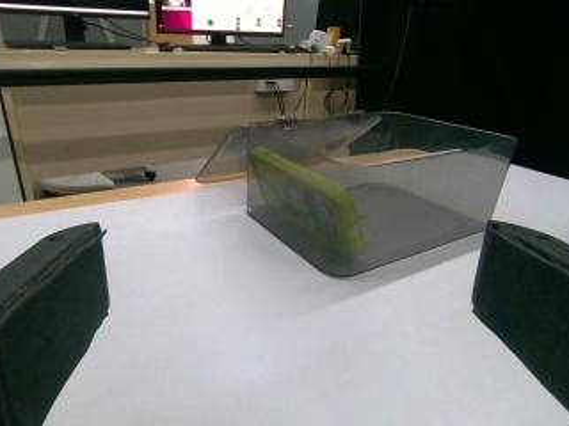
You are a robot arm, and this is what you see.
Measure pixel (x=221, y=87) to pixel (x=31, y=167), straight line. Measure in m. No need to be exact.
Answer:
0.8 m
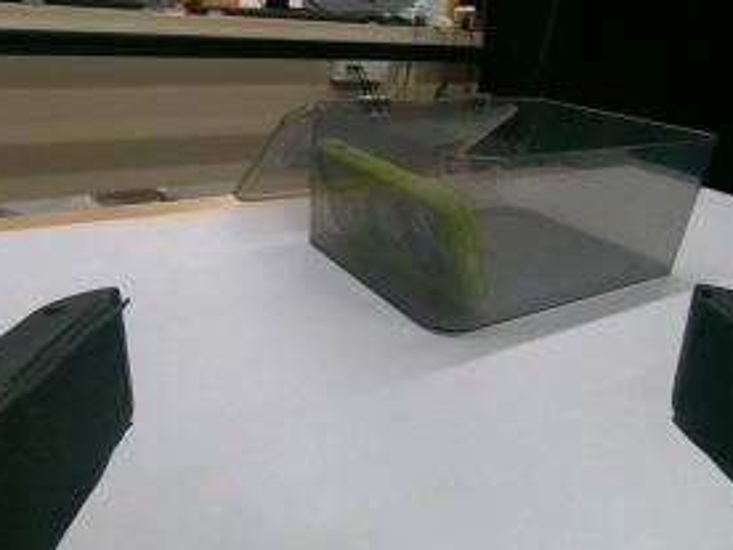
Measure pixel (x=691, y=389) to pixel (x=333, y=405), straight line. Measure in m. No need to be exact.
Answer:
0.2 m
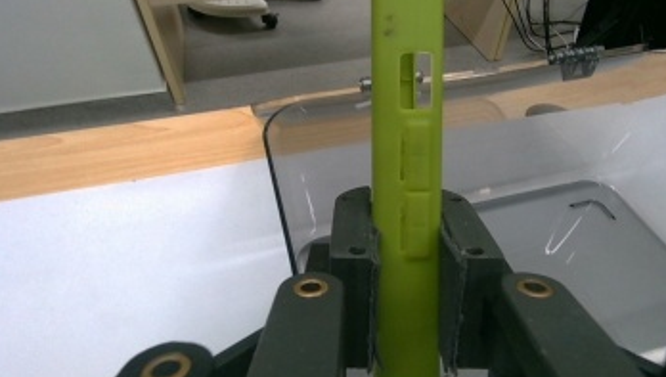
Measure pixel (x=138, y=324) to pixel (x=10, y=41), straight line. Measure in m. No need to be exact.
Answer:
1.3 m
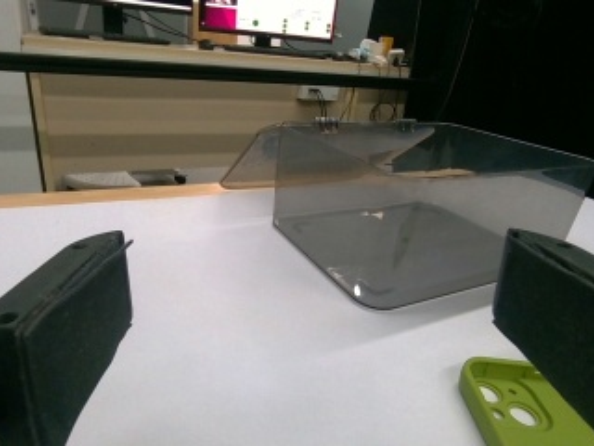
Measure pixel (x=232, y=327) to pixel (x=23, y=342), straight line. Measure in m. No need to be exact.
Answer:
0.2 m
